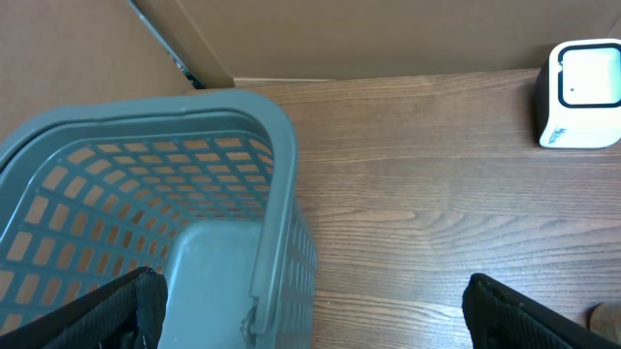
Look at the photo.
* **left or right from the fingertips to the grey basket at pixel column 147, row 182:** Left.
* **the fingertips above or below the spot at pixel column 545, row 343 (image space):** Above.
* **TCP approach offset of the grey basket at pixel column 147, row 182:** 27.2 centimeters.
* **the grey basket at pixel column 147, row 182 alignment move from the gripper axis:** Left 20.2 centimeters, down 10.6 centimeters.
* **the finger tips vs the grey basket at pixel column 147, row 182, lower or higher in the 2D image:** Lower.
